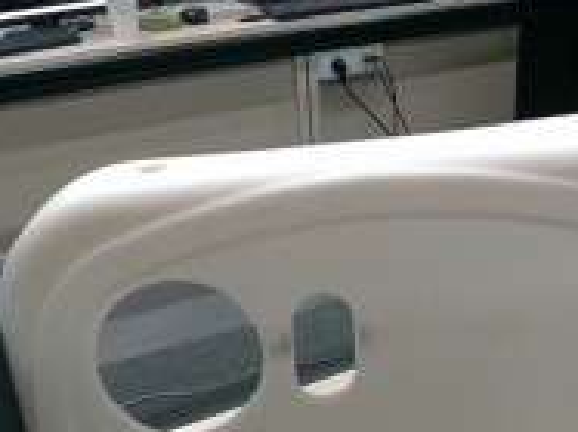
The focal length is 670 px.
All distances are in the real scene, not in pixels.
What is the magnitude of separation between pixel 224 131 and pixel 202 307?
0.539 meters

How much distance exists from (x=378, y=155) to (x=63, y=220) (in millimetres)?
33

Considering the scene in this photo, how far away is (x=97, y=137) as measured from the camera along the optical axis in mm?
1588

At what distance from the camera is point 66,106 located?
1534mm

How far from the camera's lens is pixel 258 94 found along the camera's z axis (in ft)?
5.443

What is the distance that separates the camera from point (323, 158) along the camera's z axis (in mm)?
71

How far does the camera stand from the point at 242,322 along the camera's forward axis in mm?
1814

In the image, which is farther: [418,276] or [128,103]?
[128,103]

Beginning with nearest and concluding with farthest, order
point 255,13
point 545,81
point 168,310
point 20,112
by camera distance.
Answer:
1. point 545,81
2. point 20,112
3. point 255,13
4. point 168,310

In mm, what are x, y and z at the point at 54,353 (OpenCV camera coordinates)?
(-26, 15, 74)

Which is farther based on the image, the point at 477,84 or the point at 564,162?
the point at 477,84

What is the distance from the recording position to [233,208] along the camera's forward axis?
6.9 centimetres

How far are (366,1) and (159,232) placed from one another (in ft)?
5.523

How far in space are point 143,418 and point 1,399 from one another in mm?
1523

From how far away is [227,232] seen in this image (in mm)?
70

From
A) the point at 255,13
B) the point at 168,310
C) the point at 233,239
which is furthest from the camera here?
the point at 168,310

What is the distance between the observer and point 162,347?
1.759 meters

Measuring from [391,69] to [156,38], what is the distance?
1.977 feet

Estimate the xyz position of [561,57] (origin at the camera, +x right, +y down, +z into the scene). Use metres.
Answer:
(0.545, -0.318, 1.338)

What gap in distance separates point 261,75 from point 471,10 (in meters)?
0.582

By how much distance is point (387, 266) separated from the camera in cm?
7.2

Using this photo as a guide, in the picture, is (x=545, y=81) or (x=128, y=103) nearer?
(x=545, y=81)

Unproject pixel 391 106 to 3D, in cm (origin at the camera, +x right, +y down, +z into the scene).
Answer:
(26.5, -28.3, 174.3)
